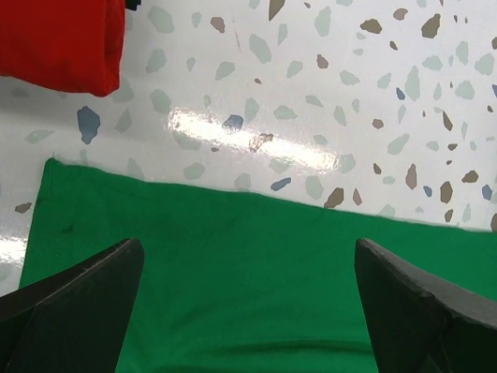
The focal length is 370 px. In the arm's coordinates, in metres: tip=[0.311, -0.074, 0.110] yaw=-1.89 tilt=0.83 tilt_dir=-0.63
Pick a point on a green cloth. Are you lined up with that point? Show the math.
Green cloth: at (247, 320)
Where the gripper would land if lowered straight down: (204, 214)
Offset right in the image ≈ 0.030 m
Offset up in the image ≈ -0.077 m
Image right, in the arm's axes = (cos(yaw), sin(yaw)) = (cos(-1.89), sin(-1.89)) = (-0.314, -0.949)
Image up, in the arm's axes = (-sin(yaw), cos(yaw)) = (0.949, -0.314)
Move = offset right × image right + offset up × image up = 0.030 × (-0.314, -0.949) + (-0.077) × (0.949, -0.314) = (-0.082, -0.004) m
New position = tip + move = (0.311, -0.074) + (-0.082, -0.004) = (0.229, -0.078) m
Distance to move = √((-0.082)² + (-0.004)²) = 0.082 m
Lined up (within 0.02 m)? 0.082 ≥ 0.02, so no
